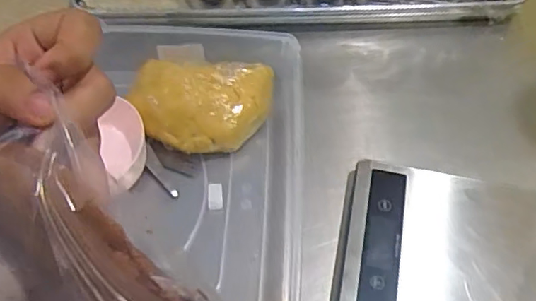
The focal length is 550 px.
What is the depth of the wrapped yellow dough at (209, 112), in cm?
60.8
